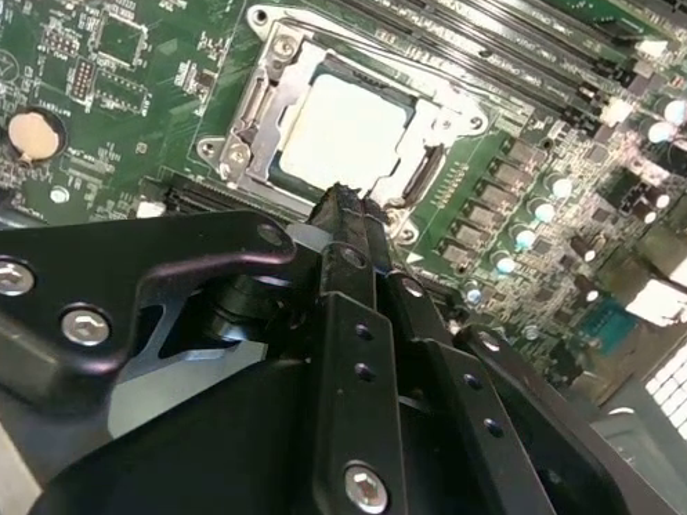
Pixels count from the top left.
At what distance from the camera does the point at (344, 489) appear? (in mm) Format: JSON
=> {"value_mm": 61}
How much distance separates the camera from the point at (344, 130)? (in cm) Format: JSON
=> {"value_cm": 21.4}
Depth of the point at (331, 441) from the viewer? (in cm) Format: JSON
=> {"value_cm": 6.6}
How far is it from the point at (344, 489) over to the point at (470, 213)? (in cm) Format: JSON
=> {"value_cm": 18.8}
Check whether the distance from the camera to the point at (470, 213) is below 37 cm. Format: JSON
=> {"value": true}
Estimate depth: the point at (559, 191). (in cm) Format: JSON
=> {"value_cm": 23.1}
